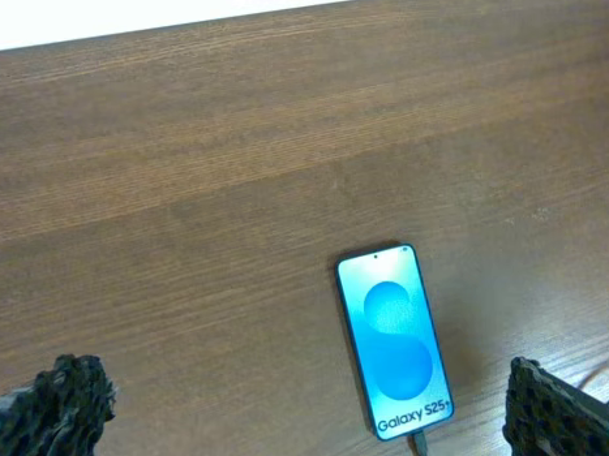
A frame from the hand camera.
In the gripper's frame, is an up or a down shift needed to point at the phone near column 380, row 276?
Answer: down
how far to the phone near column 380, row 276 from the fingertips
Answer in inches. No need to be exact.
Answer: 11 inches
